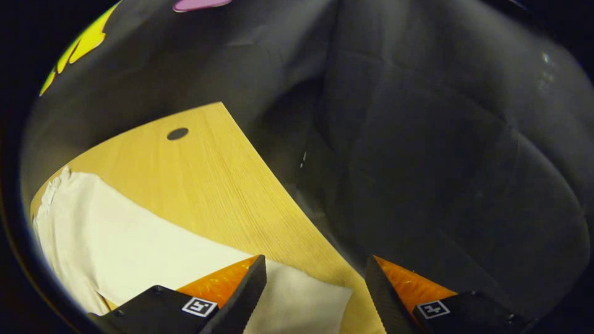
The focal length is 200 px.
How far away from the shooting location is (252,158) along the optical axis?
30.4 cm

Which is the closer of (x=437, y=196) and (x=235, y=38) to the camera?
(x=437, y=196)

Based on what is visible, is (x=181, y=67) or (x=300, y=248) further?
(x=181, y=67)

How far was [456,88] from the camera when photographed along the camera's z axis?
28.4 cm

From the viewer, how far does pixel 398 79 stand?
40.3 centimetres

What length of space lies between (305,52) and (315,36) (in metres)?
0.08

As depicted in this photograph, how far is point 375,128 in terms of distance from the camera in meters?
0.51

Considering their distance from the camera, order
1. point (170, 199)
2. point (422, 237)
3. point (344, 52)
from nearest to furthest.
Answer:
point (170, 199)
point (422, 237)
point (344, 52)

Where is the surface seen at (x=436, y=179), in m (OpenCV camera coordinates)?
(0.324, 0.029, 0.381)

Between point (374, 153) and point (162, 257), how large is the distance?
0.55m

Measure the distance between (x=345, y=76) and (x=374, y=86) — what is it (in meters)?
0.12

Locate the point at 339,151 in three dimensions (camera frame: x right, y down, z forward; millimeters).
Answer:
(145, -62, 670)

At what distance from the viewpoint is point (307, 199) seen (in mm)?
951

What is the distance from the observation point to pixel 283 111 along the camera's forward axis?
706 millimetres

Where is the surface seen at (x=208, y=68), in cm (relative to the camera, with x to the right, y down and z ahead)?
(-27.2, -33.6, 49.1)

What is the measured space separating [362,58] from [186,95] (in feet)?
1.76

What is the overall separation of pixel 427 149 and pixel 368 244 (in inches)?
17.37

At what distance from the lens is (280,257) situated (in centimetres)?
17.7

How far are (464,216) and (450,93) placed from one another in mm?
315

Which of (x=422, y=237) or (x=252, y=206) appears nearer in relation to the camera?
(x=252, y=206)

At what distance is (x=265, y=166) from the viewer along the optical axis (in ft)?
0.95

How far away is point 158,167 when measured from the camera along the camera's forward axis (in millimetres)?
274

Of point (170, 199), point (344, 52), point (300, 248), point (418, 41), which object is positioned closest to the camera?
point (300, 248)
